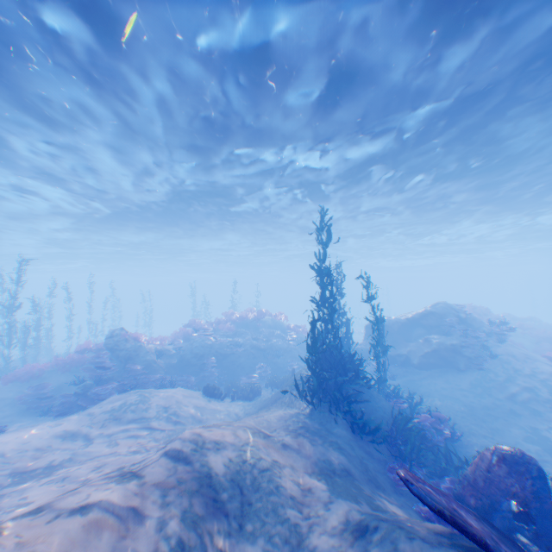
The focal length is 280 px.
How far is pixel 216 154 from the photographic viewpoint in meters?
14.3

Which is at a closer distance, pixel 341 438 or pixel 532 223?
pixel 341 438

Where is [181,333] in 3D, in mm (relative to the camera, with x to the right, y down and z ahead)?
(-7213, 4380, 21078)

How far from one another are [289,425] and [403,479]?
134 inches

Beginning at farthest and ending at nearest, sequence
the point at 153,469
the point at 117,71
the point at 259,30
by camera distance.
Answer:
1. the point at 117,71
2. the point at 259,30
3. the point at 153,469

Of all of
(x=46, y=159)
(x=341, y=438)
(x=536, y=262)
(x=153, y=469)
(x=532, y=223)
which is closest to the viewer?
(x=153, y=469)

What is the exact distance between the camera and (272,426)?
6.73 metres

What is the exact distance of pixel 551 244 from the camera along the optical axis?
4156 centimetres

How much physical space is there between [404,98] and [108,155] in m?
14.0

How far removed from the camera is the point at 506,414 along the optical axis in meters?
12.2

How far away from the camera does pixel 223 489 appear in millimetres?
4203

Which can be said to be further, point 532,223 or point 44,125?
point 532,223

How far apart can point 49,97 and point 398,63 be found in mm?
12372

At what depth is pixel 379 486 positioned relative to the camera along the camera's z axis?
6559 mm

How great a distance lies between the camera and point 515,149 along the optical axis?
1452 centimetres

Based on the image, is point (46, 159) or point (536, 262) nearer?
point (46, 159)

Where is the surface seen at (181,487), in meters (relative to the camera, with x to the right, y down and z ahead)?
(-1.35, 3.03, 3.95)

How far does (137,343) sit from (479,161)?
72.4ft

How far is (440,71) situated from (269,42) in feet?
19.4

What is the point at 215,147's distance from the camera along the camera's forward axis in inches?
538

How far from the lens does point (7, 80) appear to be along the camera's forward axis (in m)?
9.34

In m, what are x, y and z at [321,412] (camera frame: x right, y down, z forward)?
(1.39, 4.18, 8.45)

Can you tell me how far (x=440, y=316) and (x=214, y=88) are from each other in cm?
1802
